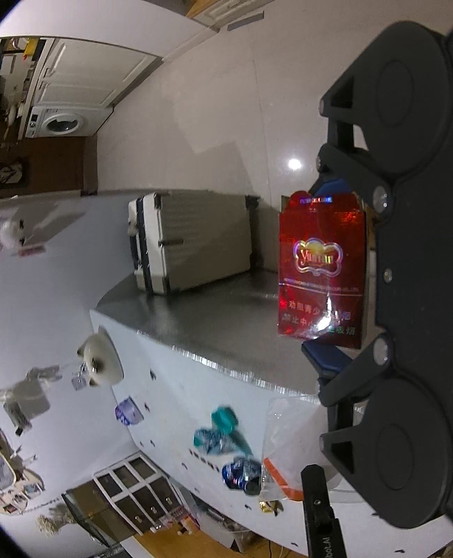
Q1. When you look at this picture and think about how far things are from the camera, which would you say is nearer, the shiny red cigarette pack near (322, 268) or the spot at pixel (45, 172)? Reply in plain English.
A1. The nearer to the camera, of the shiny red cigarette pack near (322, 268) and the spot at pixel (45, 172), is the shiny red cigarette pack near (322, 268).

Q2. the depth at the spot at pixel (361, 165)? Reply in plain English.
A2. From where the picture was taken, the spot at pixel (361, 165) is about 0.064 m away.

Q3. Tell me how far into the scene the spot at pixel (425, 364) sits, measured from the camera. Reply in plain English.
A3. From where the picture was taken, the spot at pixel (425, 364) is about 0.040 m away.

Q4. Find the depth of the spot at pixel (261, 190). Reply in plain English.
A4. The spot at pixel (261, 190) appears at a camera distance of 1.143 m.

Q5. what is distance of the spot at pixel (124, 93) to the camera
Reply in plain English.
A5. The depth of the spot at pixel (124, 93) is 1.662 m.

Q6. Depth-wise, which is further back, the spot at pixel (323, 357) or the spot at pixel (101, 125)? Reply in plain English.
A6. Of the spot at pixel (323, 357) and the spot at pixel (101, 125), the more distant from the viewpoint is the spot at pixel (101, 125).

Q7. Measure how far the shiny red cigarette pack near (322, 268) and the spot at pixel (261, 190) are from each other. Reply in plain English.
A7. In the real scene, the shiny red cigarette pack near (322, 268) and the spot at pixel (261, 190) are separated by 1.097 m, point to point.

